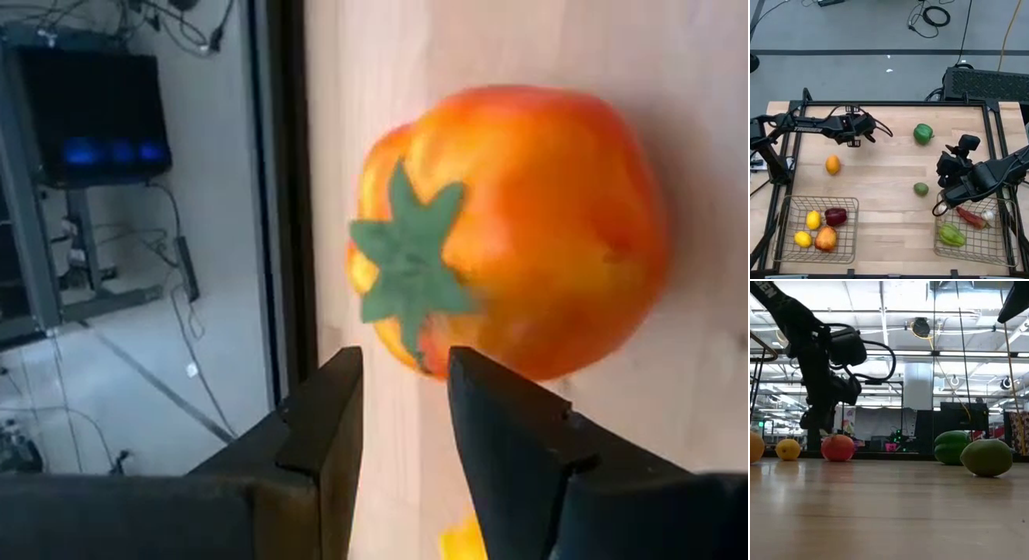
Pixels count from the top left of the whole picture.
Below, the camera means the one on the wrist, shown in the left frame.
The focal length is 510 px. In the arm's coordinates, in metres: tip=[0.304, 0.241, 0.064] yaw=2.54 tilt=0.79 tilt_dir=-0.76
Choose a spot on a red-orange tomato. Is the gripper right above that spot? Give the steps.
Red-orange tomato: at (512, 234)
Spot straight below the gripper: (442, 359)
Gap right in the image ≈ 0.013 m
Gap up in the image ≈ 0.030 m
Image right, in the arm's axes = (cos(yaw), sin(yaw)) = (cos(2.54), sin(2.54)) = (-0.824, 0.566)
Image up, in the arm's axes = (-sin(yaw), cos(yaw)) = (-0.566, -0.824)
Move = gap right × image right + gap up × image up = 0.013 × (-0.824, 0.566) + 0.030 × (-0.566, -0.824) = (-0.028, -0.017) m
New position = tip + move = (0.304, 0.241) + (-0.028, -0.017) = (0.276, 0.224) m
Length of the move = √((-0.028)² + (-0.017)²) = 0.033 m
Lined up (within 0.02 m)? 0.033 ≥ 0.02, so no
